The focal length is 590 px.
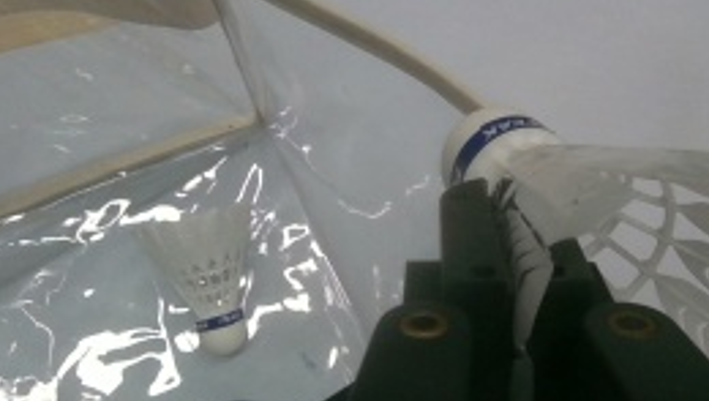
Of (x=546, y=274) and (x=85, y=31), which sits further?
(x=85, y=31)

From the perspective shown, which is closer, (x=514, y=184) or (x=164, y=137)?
(x=514, y=184)

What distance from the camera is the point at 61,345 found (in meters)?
0.342

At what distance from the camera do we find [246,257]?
369 millimetres

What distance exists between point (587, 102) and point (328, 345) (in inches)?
10.69

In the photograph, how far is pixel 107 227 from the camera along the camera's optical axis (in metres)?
0.362

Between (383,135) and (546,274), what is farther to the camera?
(383,135)

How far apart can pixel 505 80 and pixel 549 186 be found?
0.353m

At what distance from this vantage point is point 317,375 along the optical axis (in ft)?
1.158

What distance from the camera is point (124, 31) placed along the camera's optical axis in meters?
0.401

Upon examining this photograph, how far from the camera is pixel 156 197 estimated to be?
371mm

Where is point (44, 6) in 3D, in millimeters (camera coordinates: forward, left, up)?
(245, 118, 75)

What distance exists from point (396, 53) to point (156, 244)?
222 millimetres

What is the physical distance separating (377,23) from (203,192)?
17.6cm

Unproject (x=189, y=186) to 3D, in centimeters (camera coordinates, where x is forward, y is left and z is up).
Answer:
(37.5, 9.8, 0.8)

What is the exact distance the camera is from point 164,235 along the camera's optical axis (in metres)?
0.358

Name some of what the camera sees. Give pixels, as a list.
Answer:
- white feathered shuttlecock (677, 235)

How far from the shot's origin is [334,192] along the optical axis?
391mm
